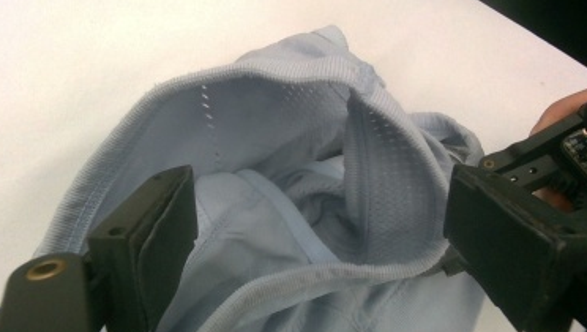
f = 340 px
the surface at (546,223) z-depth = 0.067 m.
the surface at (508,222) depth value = 0.074 m.
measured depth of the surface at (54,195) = 0.187 m.
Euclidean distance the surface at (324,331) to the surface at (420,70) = 0.256 m.
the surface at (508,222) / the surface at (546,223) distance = 0.007 m.
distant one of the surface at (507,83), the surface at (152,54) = The surface at (507,83).
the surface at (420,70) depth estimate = 0.329 m.
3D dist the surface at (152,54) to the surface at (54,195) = 0.123 m.
